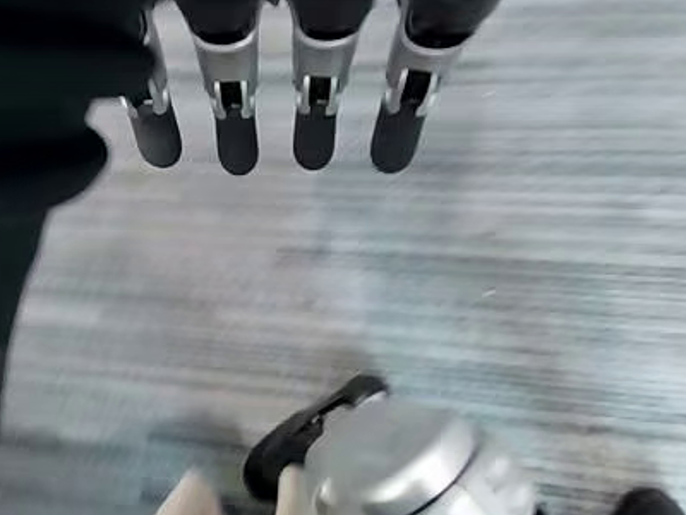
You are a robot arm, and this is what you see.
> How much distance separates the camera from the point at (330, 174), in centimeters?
60.3 cm
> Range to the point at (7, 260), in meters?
0.071 m
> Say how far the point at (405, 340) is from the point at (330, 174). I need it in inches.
7.7 in
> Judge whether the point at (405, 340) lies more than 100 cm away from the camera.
no
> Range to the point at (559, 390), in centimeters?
56.6 cm
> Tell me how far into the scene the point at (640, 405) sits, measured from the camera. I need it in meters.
0.562 m
